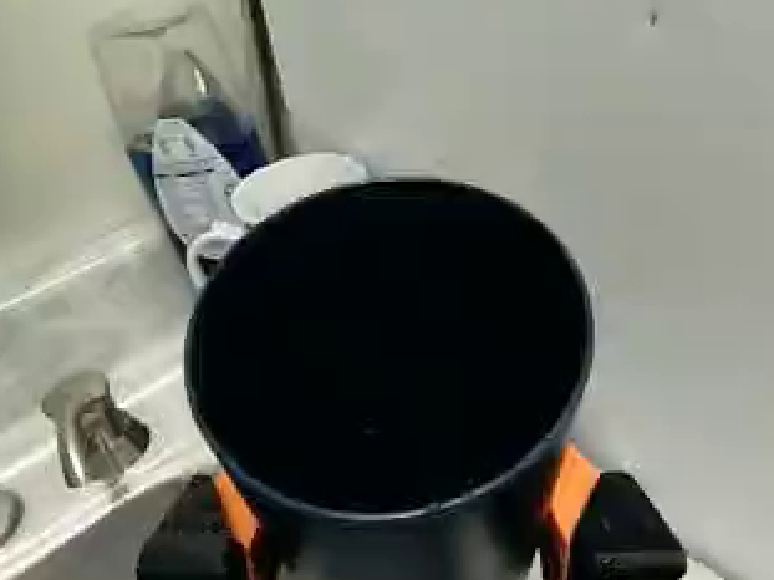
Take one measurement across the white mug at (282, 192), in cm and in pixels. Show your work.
Physical size ≈ 12.2 cm
Edge pixels: (187, 255), (342, 154)
Apparent size = sqrt((342 - 187)^2 + (255 - 154)^2) = 185 px
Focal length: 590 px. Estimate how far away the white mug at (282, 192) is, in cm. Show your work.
Distance from the camera = focal length * physical size / apparent size = 590 * 12.2 / 185 = 38.9 cm
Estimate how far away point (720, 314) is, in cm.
24.3
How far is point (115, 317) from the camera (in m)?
0.467
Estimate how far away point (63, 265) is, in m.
0.438
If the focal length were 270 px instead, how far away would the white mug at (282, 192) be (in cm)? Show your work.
Distance from the camera = focal length * physical size / apparent size = 270 * 12.2 / 185 = 17.8 cm
